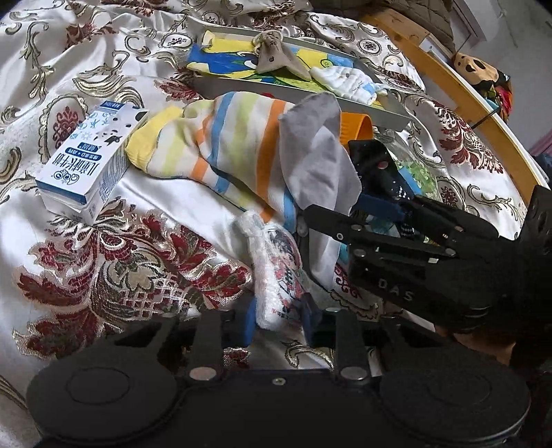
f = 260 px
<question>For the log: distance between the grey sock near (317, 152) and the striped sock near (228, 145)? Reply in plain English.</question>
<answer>Measured point to point, the grey sock near (317, 152) and the striped sock near (228, 145) are 2.9 inches apart.</answer>
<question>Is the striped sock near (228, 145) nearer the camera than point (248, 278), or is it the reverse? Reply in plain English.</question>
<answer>Between the striped sock near (228, 145) and point (248, 278), the lens is nearest to point (248, 278).</answer>
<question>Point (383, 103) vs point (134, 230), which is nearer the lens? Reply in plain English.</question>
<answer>Comparing point (383, 103) with point (134, 230), the nearer to the camera is point (134, 230).</answer>
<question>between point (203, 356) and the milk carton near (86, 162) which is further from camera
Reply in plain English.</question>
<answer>Out of point (203, 356) and the milk carton near (86, 162), the one further from the camera is the milk carton near (86, 162).</answer>
